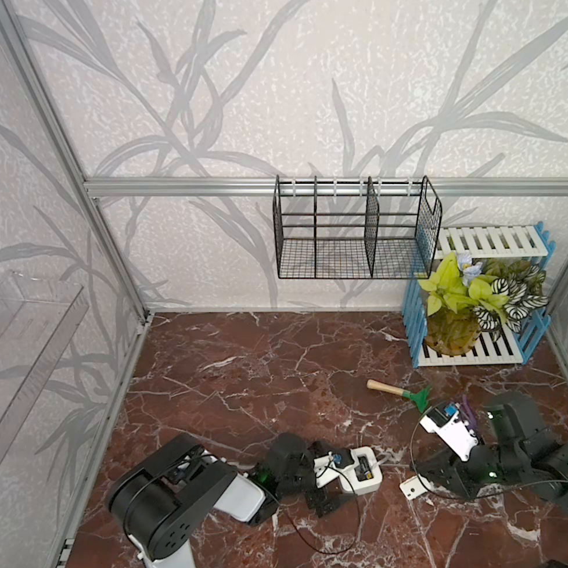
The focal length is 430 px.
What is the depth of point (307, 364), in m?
1.11
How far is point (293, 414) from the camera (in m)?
1.02
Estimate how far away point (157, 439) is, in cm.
97.8
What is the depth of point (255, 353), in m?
1.14
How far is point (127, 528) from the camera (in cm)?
48.1
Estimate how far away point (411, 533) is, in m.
0.84
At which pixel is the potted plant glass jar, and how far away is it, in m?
(468, 299), 0.921 m
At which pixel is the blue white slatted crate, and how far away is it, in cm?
(513, 345), 112.9 cm
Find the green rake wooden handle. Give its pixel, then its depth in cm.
(421, 396), 104.2 cm
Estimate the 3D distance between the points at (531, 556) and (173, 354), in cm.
94.3
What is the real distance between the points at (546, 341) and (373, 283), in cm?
49.8
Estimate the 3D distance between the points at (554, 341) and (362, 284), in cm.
57.0
